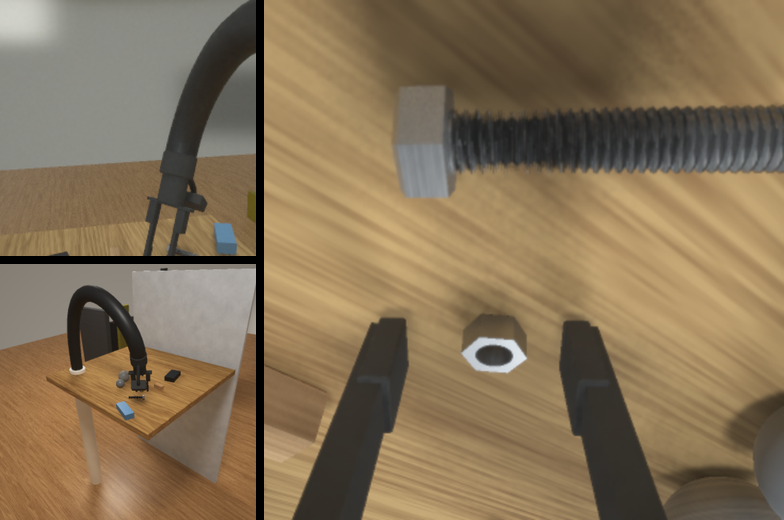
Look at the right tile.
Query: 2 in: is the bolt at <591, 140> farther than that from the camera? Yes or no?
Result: Yes
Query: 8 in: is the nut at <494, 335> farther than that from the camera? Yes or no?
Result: No
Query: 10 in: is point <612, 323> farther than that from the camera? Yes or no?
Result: No
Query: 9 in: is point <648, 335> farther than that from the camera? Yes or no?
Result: No
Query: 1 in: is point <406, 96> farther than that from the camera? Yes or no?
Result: Yes
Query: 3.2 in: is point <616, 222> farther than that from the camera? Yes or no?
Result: Yes
